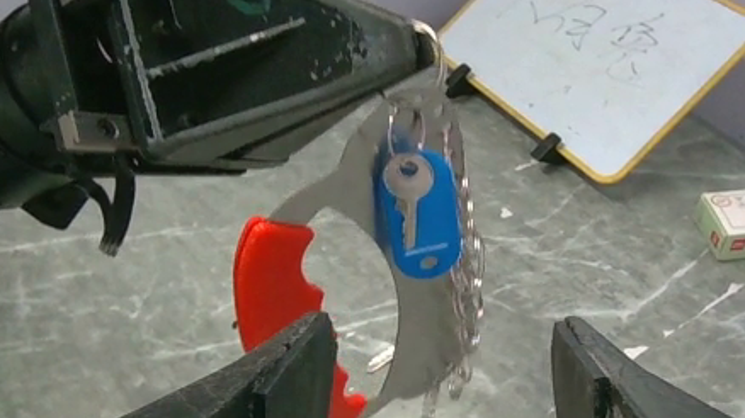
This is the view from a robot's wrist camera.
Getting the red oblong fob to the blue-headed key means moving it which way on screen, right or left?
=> right
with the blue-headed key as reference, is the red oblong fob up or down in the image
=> down
